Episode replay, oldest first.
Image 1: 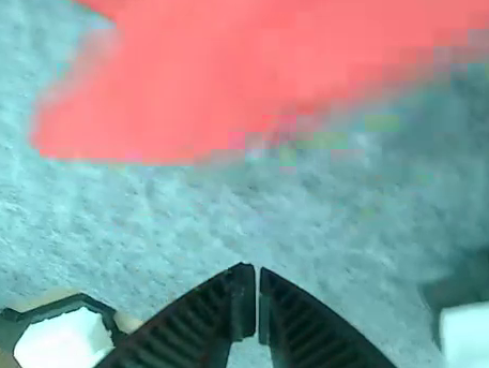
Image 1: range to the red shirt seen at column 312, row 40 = 13.4 cm.
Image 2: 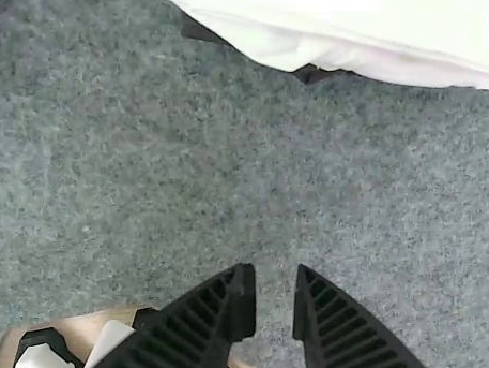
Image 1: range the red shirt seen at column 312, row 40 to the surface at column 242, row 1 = 2.1 cm.
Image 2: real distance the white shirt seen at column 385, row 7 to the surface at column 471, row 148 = 10.9 cm.
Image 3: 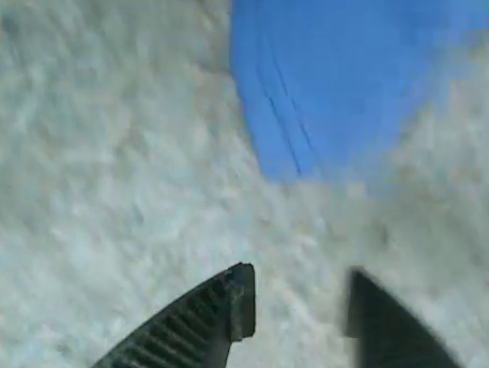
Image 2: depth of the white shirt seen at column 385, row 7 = 15.0 cm.
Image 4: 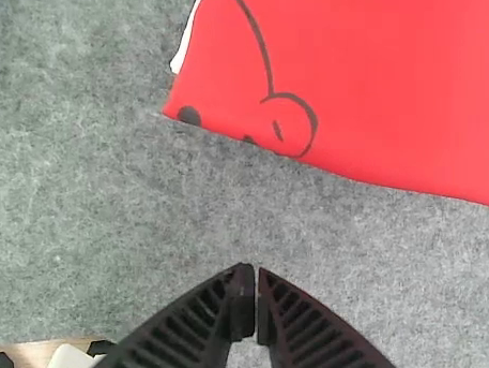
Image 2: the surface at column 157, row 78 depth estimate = 21.7 cm.
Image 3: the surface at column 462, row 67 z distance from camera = 12.9 cm.
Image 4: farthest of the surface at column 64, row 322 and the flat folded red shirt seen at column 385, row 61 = The surface at column 64, row 322.
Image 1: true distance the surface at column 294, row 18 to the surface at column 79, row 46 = 6.8 cm.
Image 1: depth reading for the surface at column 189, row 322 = 10.8 cm.
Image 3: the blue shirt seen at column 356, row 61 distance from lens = 13.1 cm.
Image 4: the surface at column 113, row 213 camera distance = 25.0 cm.
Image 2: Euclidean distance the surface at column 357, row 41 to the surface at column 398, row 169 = 9.5 cm.
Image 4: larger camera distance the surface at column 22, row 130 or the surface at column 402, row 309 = The surface at column 402, row 309.
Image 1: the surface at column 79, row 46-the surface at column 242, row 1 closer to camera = The surface at column 242, row 1.
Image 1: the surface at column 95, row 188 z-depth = 19.4 cm.
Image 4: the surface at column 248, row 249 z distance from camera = 26.2 cm.
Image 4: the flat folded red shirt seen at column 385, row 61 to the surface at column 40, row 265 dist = 18.9 cm.
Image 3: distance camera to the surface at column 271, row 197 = 15.1 cm.
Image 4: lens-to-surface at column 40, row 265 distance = 24.9 cm.
